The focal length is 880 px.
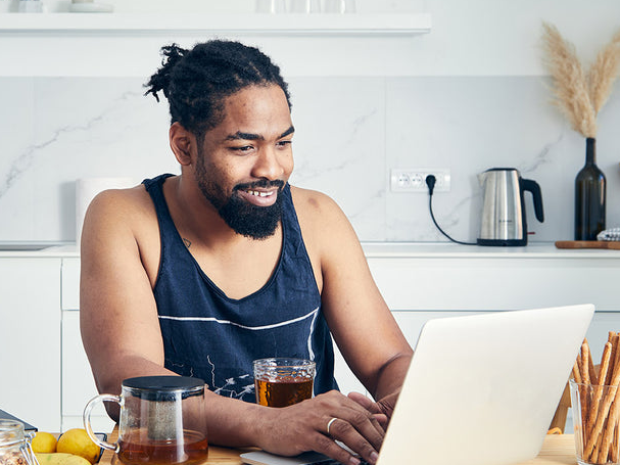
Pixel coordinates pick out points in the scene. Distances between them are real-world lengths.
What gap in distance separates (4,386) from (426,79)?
198 centimetres

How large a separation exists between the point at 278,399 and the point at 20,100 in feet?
8.26

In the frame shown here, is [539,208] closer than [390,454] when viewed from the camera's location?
No

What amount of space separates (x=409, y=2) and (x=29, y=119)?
1573mm

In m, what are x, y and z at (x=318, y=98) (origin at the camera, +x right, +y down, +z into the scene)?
(0.03, -0.53, 3.52)

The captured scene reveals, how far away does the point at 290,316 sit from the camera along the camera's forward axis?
1733 millimetres

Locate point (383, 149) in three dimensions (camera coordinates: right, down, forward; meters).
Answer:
(0.29, -0.33, 3.56)

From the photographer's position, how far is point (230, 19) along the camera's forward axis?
131 inches

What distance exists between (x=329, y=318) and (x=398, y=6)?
202 cm

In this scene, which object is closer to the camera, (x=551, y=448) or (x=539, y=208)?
(x=551, y=448)

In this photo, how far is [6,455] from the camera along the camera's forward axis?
38.2 inches

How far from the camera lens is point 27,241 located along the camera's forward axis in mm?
3472

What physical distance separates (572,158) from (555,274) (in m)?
0.67

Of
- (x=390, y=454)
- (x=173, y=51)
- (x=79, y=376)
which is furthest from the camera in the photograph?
(x=79, y=376)

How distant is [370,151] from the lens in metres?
3.55

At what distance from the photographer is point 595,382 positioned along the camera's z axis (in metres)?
1.18

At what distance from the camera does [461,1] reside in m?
3.54

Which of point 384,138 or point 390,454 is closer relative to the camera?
point 390,454

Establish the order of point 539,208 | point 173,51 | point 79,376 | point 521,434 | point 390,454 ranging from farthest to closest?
1. point 539,208
2. point 79,376
3. point 173,51
4. point 521,434
5. point 390,454

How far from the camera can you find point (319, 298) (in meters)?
1.78

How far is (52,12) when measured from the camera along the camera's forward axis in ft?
11.2

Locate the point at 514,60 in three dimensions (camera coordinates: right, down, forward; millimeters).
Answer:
(805, -679, 3564)

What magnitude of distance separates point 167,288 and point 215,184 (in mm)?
219
